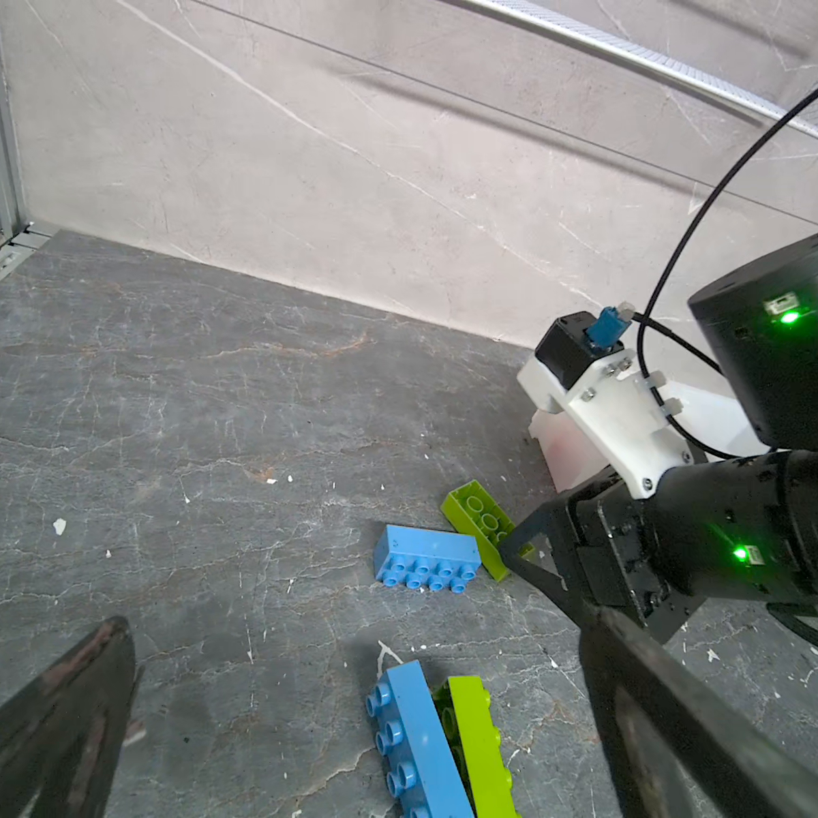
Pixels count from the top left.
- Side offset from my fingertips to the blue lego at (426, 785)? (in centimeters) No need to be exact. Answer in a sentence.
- The lateral shift required before the jaws line up with the blue lego at (426, 785) is 3 centimeters to the right.
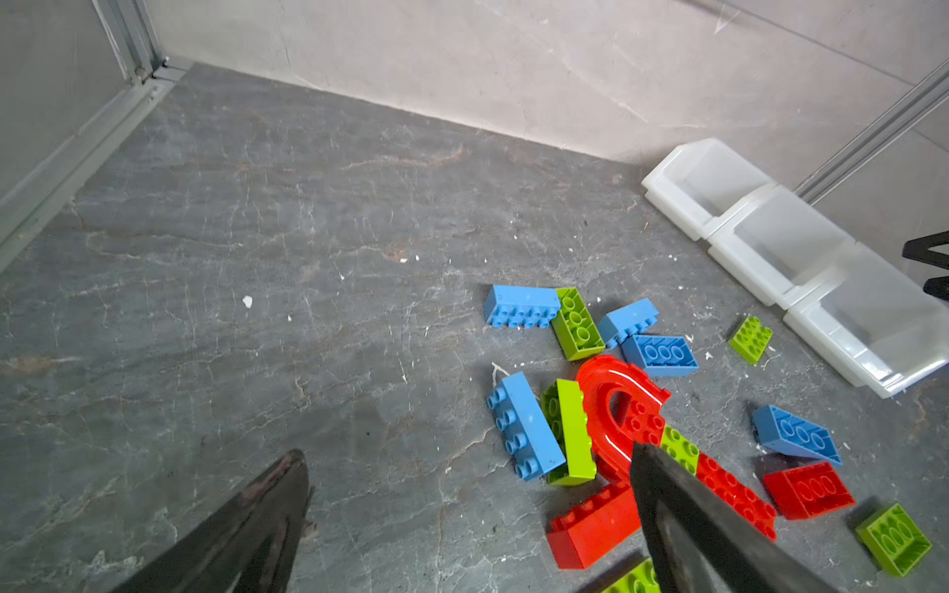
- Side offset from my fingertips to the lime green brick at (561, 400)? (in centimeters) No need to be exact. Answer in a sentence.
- The lateral shift required before the jaws line up with the lime green brick at (561, 400) is 7 centimeters to the right.
